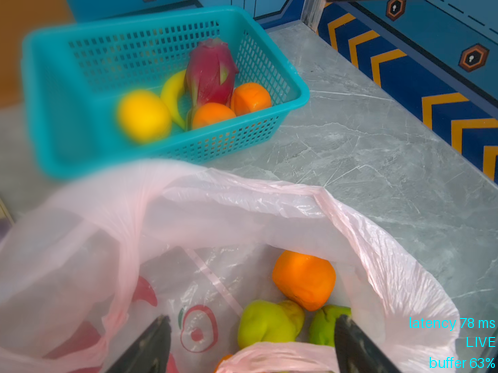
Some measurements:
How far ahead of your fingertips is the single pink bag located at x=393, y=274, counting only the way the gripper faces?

73 mm more.

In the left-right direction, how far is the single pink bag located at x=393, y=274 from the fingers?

Roughly 112 mm to the right for the single pink bag located at x=393, y=274.

